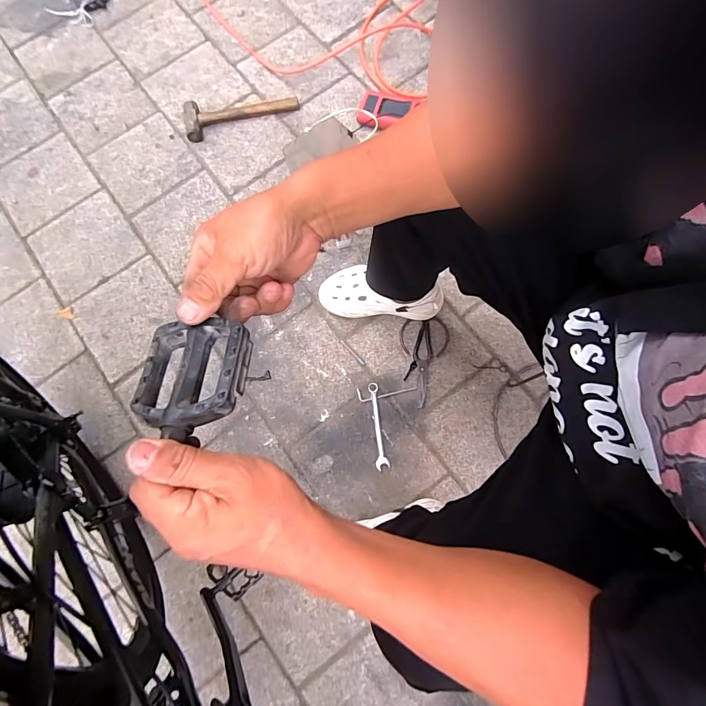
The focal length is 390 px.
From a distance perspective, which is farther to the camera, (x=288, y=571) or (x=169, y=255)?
(x=169, y=255)

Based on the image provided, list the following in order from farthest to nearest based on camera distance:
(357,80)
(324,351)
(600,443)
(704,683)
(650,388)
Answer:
1. (357,80)
2. (324,351)
3. (600,443)
4. (650,388)
5. (704,683)

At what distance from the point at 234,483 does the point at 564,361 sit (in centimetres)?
33.9

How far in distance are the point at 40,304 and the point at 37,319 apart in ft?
0.124

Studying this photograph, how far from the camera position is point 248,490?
25.5 cm

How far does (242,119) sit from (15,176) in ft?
2.092

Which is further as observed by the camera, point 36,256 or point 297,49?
point 297,49

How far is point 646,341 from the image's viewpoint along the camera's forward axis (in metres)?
0.298

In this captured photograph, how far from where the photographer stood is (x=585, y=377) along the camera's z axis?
392mm

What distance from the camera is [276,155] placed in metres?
1.050

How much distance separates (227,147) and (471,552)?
1135 millimetres

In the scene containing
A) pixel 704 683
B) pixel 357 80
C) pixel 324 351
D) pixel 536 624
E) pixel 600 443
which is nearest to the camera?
pixel 704 683

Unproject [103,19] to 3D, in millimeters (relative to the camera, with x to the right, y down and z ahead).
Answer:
(-751, -1003, 1176)

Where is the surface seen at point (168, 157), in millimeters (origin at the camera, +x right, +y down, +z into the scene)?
(-505, -534, 1069)

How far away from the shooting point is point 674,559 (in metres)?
0.320

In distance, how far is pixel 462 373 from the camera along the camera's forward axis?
889 millimetres

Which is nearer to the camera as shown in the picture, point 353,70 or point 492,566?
point 492,566

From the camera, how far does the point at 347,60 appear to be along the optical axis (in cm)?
110.4

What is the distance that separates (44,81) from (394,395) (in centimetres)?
134.9

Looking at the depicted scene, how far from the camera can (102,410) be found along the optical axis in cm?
90.1

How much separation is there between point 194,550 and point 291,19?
1441mm

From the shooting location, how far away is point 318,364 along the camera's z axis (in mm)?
916

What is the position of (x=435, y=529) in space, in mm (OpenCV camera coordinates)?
(80, 170, 378)
